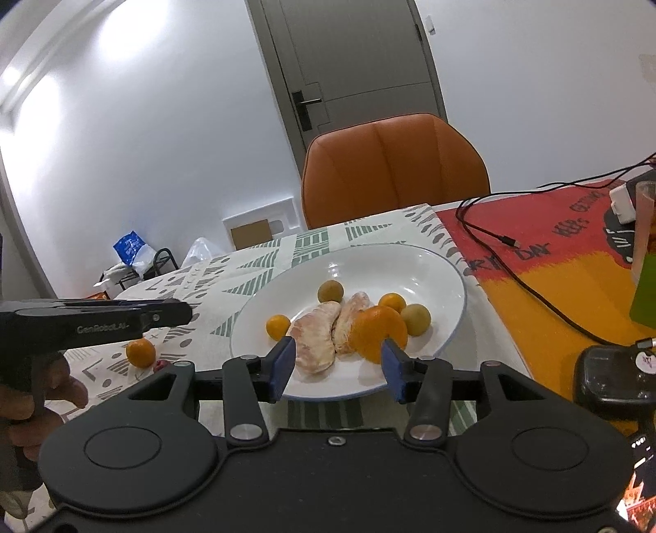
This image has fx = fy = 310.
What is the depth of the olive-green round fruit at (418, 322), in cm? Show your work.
Actual size ≈ 2.5 cm
Opposite edges: (411, 304), (423, 333)
Size in the image = √((423 - 411)² + (333 - 304)²) = 31 px
Distance from the camera = focal length × actual size / size in the image = 310 × 2.5 / 31 = 25.0 cm
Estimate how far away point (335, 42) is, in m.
1.31
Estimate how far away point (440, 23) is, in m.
1.04
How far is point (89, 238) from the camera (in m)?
1.79
